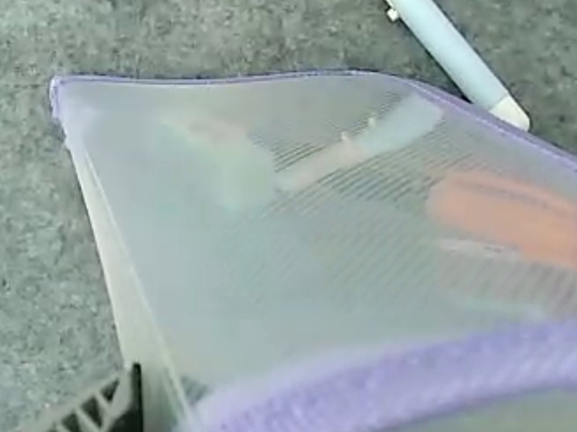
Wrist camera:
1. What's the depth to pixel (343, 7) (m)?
0.260 meters
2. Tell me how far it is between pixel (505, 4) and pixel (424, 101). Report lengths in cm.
5.0 centimeters
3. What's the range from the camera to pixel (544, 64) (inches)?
10.8 inches
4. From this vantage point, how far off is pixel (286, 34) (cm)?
25.7 centimeters
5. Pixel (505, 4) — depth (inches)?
10.7 inches
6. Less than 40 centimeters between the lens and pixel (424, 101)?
yes
